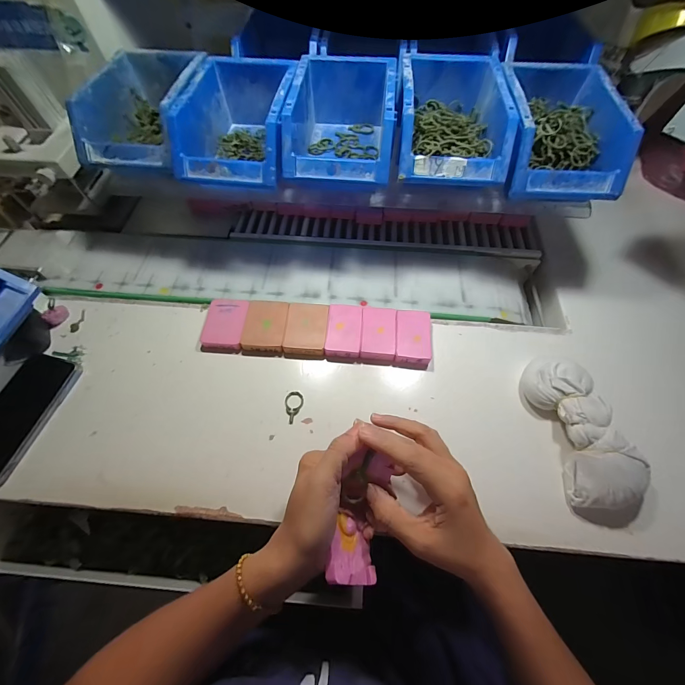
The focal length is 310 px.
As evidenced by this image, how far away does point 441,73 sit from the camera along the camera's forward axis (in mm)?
414

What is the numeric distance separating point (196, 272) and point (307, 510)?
0.375 metres

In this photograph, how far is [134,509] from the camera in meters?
0.326

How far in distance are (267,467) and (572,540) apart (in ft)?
1.055

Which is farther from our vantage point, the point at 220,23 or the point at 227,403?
the point at 220,23

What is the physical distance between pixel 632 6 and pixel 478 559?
0.737m

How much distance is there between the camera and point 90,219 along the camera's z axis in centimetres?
50.2

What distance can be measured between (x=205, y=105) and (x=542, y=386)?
0.533 meters

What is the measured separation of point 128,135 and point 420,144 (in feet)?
1.307

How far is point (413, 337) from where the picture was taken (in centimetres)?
40.2

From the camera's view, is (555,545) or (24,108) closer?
(555,545)

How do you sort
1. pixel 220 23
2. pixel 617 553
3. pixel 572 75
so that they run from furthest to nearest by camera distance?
pixel 220 23
pixel 572 75
pixel 617 553

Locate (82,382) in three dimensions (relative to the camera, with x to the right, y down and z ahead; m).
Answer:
(-0.324, 0.050, 0.390)

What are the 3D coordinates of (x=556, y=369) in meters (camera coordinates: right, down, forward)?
(0.249, 0.031, 0.365)

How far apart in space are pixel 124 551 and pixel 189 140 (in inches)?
19.68

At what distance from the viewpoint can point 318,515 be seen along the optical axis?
237 millimetres

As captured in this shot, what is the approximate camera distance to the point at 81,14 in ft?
1.294

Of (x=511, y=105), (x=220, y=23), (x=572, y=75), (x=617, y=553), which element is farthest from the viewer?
(x=220, y=23)

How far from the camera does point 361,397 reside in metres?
0.379

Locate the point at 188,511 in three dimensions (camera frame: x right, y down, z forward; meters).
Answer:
(-0.159, 0.174, 0.322)

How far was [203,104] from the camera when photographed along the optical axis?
1.275ft

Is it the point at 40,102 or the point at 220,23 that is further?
the point at 220,23

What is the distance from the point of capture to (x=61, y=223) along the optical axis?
0.534 meters
